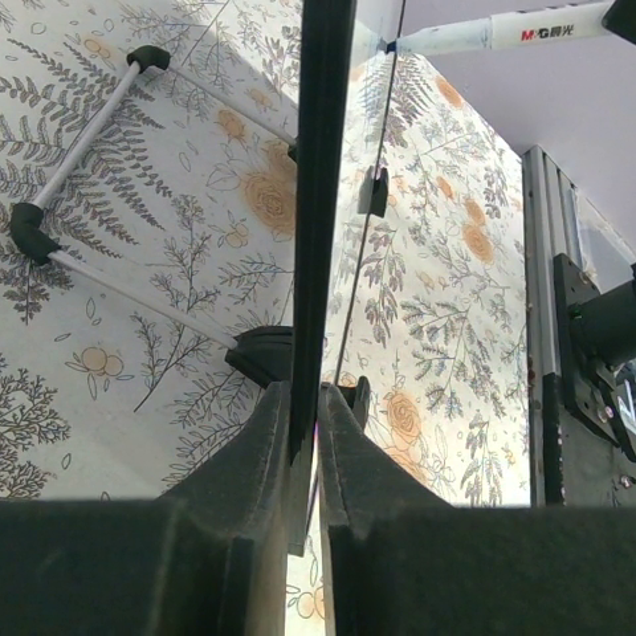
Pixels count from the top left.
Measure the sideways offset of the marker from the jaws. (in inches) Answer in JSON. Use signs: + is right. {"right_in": 2.9}
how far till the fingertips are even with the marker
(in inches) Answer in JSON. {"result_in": 3.9}
